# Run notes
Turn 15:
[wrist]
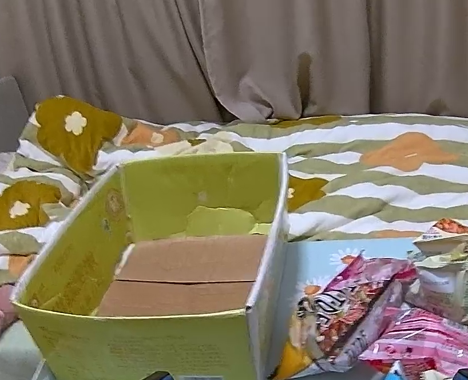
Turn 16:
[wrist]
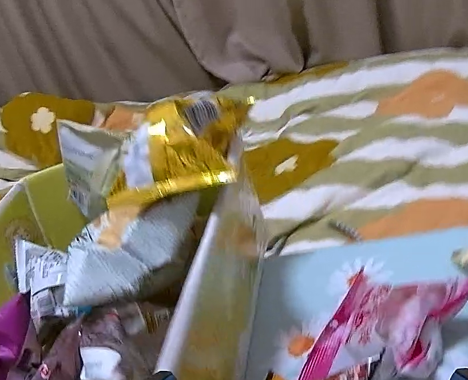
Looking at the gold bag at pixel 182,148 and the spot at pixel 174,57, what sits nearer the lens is the gold bag at pixel 182,148.
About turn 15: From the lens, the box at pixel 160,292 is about 0.5 meters away.
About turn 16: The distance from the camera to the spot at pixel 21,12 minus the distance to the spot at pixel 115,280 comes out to 1.1 meters.
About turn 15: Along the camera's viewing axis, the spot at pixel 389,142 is 1.2 meters out.
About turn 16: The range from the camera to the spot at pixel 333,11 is 1.2 meters.
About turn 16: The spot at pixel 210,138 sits 0.3 meters from the camera.
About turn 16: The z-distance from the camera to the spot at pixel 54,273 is 0.3 meters.
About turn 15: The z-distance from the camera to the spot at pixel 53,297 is 0.4 meters.
